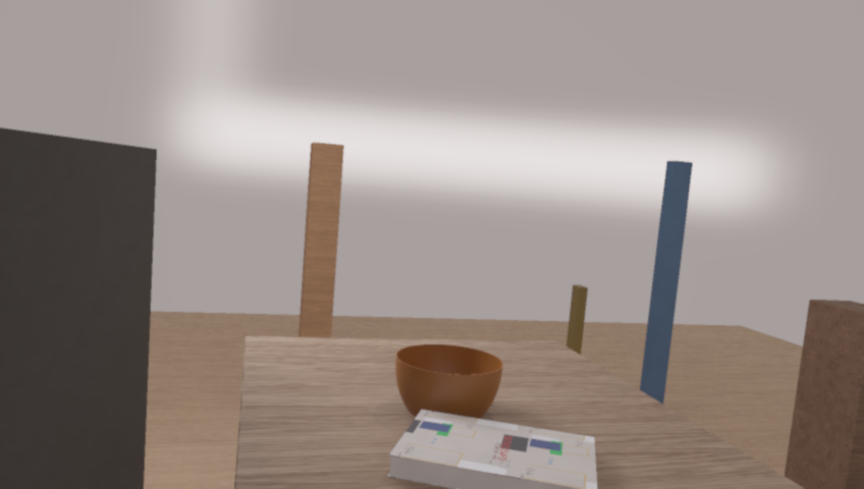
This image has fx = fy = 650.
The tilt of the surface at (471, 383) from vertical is 3°.
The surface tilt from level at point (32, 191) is 90°.
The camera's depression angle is 6°.
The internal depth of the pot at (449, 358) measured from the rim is 0.079 m.
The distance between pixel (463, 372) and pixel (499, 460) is 0.320 m.
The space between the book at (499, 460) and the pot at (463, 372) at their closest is 0.013 m.
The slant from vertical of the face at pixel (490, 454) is 90°.
